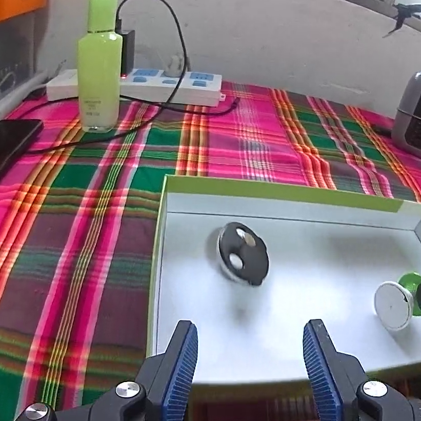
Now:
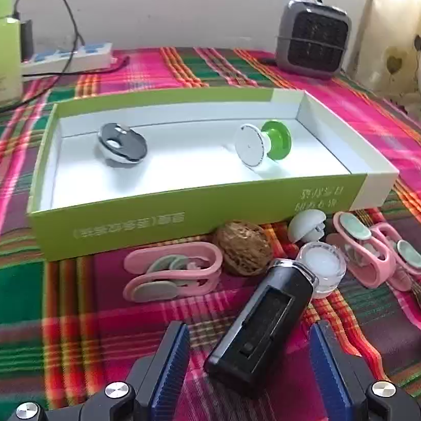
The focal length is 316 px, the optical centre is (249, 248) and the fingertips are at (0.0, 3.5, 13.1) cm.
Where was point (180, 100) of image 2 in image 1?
[305, 199]
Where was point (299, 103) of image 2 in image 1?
out of view
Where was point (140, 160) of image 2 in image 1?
[262, 281]
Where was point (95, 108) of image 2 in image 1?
[211, 190]
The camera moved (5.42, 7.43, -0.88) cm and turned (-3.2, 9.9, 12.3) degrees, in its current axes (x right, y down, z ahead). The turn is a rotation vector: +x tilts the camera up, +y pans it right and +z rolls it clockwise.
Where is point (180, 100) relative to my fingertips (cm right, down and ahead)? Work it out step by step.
Same point in image 1: (305, 199)
Lens distortion: too large to triangulate
Depth by eye ≈ 25.3 cm
Right of the camera ≈ -6.1 cm
Down from the camera ≈ -13.0 cm
From the fingertips = (right, down, depth) - fingertips = (-6.1, -13.0, 25.3) - (0.0, 3.5, 13.1) = (-6.1, -16.5, 12.2) cm
Would the fingertips close on that exact spot? no
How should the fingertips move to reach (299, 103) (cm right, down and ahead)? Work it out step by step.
Same point in image 1: out of view, so can't triangulate
Depth by eye ≈ 30.1 cm
Right of the camera ≈ 5.2 cm
Down from the camera ≈ -15.0 cm
From the fingertips = (right, down, depth) - fingertips = (5.2, -15.0, 30.1) - (0.0, 3.5, 13.1) = (5.2, -18.5, 17.0) cm
Would the fingertips close on that exact spot? no
